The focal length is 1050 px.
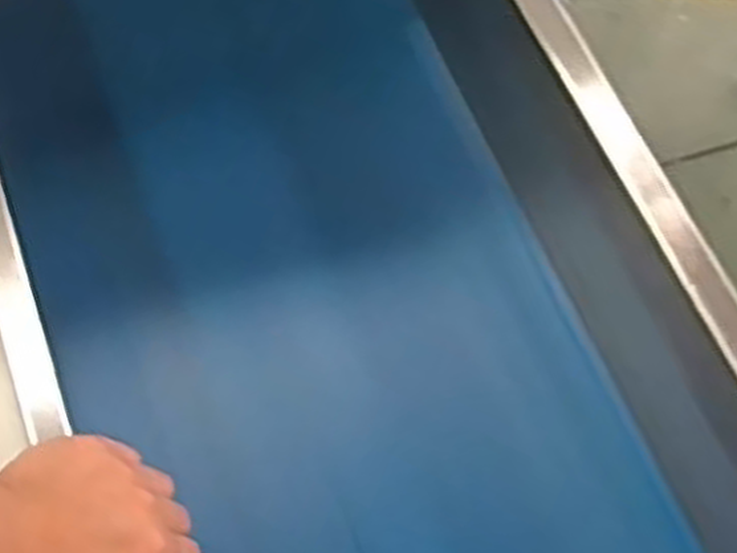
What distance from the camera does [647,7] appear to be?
2250mm

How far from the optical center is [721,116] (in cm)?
213.8

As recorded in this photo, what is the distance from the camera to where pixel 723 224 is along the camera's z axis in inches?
81.03

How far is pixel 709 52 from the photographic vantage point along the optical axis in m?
2.214

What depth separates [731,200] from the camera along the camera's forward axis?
2.059m

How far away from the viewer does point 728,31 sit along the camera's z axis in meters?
2.242

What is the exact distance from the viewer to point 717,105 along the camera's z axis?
2146 millimetres

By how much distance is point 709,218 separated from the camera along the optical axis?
205.3cm

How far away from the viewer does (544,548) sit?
2.652ft
